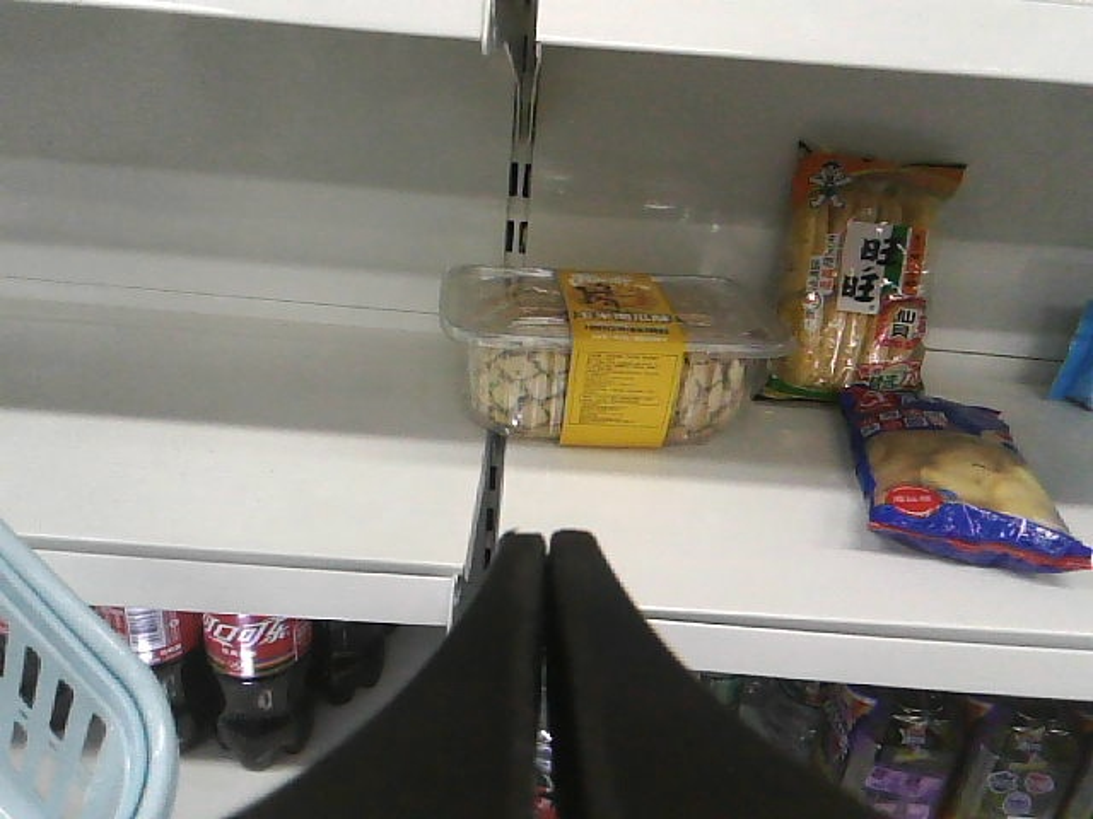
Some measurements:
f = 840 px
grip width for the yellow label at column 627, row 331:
7.3 cm
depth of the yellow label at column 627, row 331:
54.5 cm
